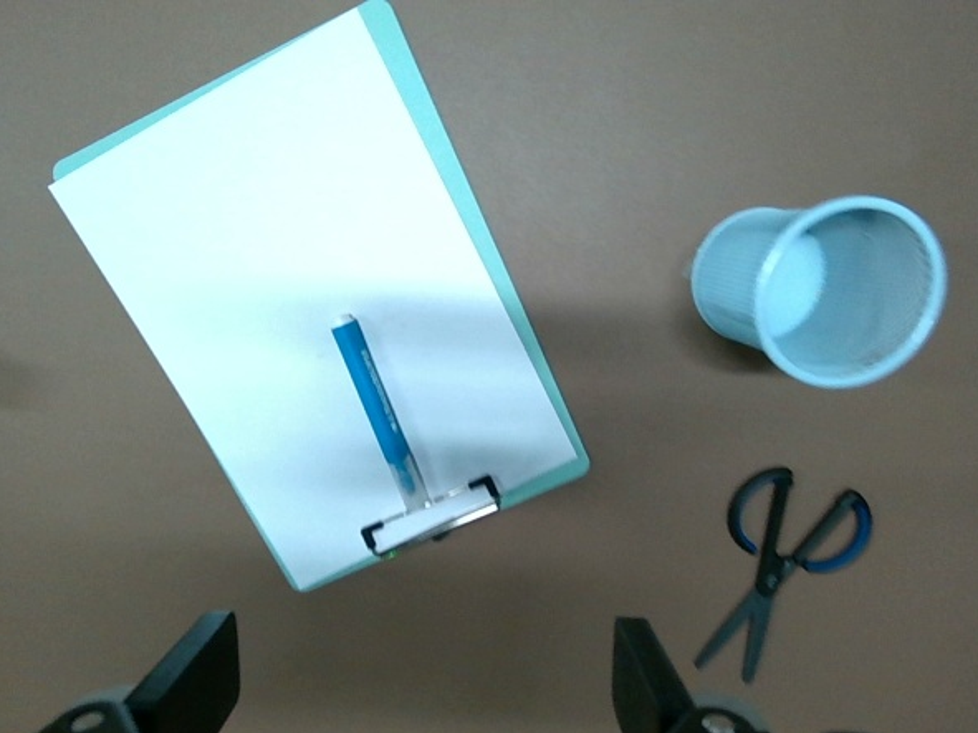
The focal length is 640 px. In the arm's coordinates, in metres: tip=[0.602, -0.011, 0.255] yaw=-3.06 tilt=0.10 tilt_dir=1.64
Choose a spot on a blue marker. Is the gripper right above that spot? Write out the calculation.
Blue marker: pixel (349, 340)
Where the gripper would land: (453, 407)
Offset right in the picture ≈ -0.061 m
Offset up in the picture ≈ 0.046 m
Picture right, in the arm's axes = (cos(yaw), sin(yaw)) = (cos(-3.06), sin(-3.06)) = (-0.997, -0.082)
Picture up, in the arm's axes = (-sin(yaw), cos(yaw)) = (0.082, -0.997)
Move = offset right × picture right + offset up × picture up = -0.061 × (-0.997, -0.082) + 0.046 × (0.082, -0.997) = (0.065, -0.041) m
New position = tip + move = (0.602, -0.011) + (0.065, -0.041) = (0.667, -0.052) m
Length of the move = √(0.065² + (-0.041)²) = 0.077 m
Lined up (within 0.02 m)? 0.077 ≥ 0.02, so no
